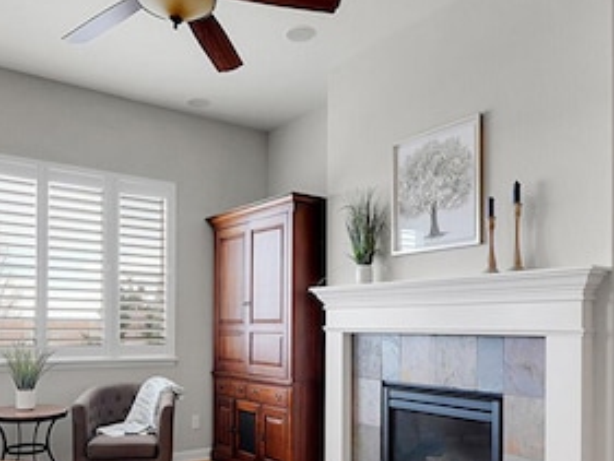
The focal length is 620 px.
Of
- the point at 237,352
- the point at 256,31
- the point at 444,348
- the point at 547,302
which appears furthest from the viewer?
the point at 237,352

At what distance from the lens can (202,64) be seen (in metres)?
4.78

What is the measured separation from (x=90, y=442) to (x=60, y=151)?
2.36m

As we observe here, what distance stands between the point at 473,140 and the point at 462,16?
0.77m

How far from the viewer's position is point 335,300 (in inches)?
170

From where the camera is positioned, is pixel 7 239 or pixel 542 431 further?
pixel 7 239

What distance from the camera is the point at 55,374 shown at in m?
4.70

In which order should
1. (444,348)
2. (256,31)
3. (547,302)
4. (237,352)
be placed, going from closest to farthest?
1. (547,302)
2. (444,348)
3. (256,31)
4. (237,352)

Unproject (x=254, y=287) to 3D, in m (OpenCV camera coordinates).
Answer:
(-0.44, 0.50, 5.06)

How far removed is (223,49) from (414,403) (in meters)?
2.33

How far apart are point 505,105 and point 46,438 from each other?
3786 mm

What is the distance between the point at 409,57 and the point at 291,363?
7.43 feet

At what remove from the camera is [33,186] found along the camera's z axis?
15.9 ft

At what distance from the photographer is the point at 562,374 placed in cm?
294

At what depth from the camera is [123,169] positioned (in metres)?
5.36

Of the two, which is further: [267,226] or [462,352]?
[267,226]

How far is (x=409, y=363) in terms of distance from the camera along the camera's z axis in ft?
12.6

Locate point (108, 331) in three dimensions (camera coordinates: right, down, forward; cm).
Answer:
(-169, 87, 505)

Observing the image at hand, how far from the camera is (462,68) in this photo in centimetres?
384

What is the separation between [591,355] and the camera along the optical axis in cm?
294

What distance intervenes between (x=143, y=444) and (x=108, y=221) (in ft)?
6.50

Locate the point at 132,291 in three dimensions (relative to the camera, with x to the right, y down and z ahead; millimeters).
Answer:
(-1527, 553, 5245)

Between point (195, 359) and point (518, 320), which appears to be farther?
point (195, 359)
